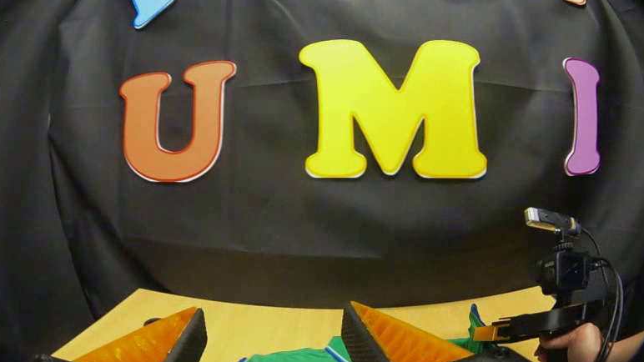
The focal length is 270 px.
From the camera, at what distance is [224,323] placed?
455mm

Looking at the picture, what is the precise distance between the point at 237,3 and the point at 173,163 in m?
0.40

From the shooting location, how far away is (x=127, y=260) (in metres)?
0.50

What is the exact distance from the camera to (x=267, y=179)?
0.46 metres

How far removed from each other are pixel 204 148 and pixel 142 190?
18.6 cm

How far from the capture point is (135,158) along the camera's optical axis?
18.19 inches

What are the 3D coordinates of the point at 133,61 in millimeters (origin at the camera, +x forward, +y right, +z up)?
(428, -404, 314)

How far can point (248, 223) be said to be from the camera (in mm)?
473

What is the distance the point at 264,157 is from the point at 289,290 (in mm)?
308

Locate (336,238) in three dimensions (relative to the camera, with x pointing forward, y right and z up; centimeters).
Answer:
(46.8, 2.8, -11.6)

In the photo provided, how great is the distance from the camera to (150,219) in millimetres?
481

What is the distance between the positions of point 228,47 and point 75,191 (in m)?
0.54

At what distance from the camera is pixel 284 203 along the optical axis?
1.518 ft

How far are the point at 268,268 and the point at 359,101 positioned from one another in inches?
15.35

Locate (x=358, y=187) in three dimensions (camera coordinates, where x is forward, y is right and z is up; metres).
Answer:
(0.449, 0.062, -0.012)

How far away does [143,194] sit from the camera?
0.47 metres

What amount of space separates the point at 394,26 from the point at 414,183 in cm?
32.9

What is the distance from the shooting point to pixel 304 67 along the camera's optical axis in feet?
1.40
